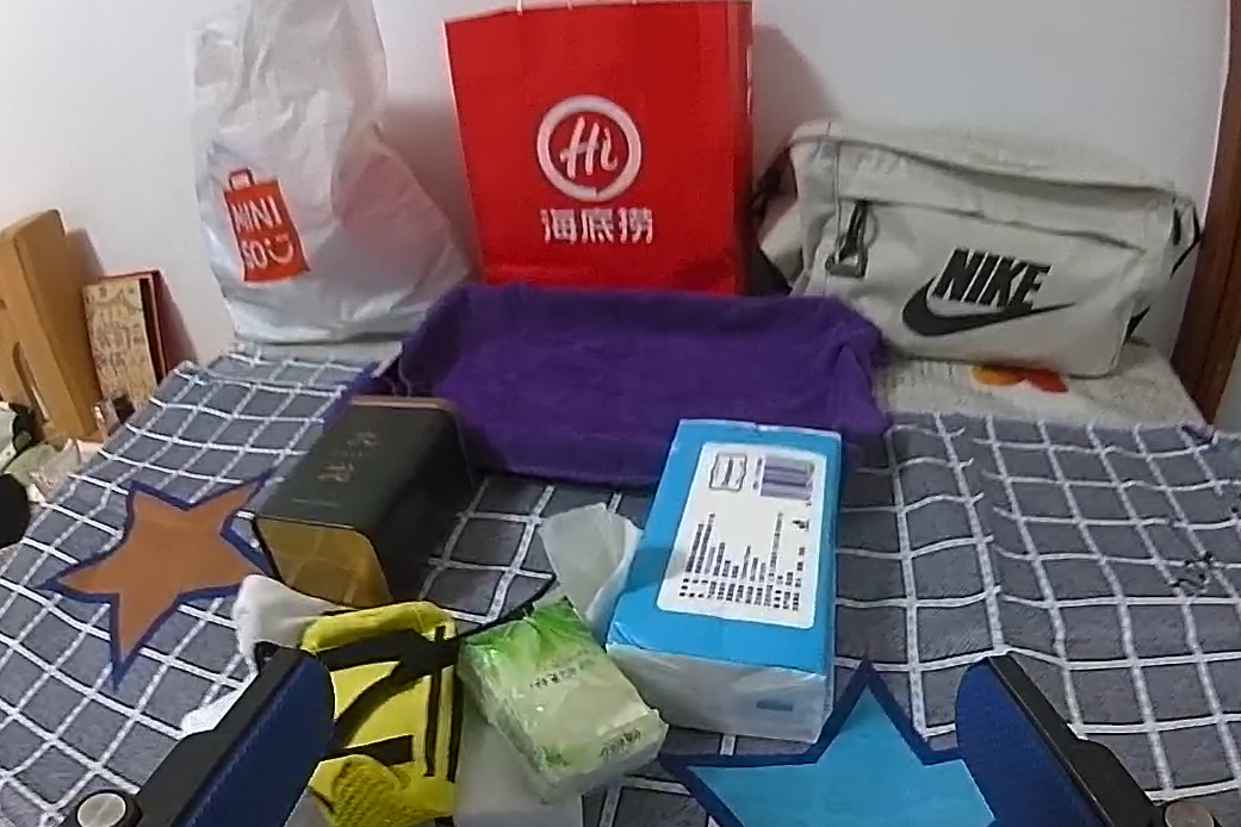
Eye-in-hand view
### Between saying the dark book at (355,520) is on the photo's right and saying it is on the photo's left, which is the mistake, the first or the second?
The first.

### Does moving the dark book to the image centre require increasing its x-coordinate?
Yes.

